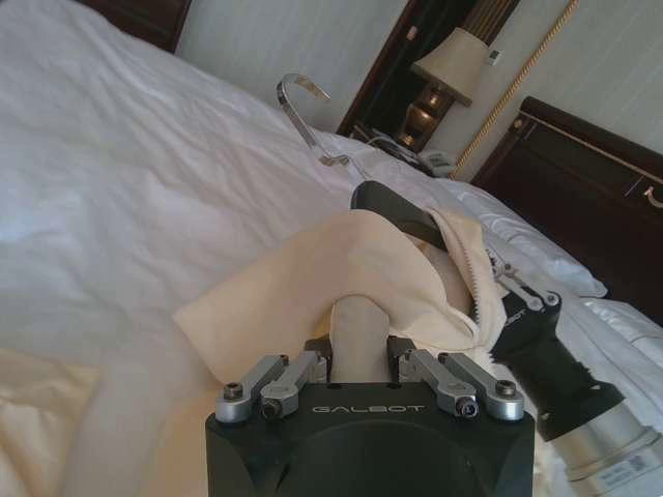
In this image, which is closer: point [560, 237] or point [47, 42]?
point [47, 42]
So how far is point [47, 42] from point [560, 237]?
1995 millimetres
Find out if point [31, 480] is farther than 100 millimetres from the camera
yes
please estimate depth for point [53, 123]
582 millimetres
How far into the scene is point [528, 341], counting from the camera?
339 millimetres
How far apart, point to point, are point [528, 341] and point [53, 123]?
670 millimetres
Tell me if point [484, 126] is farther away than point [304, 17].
no
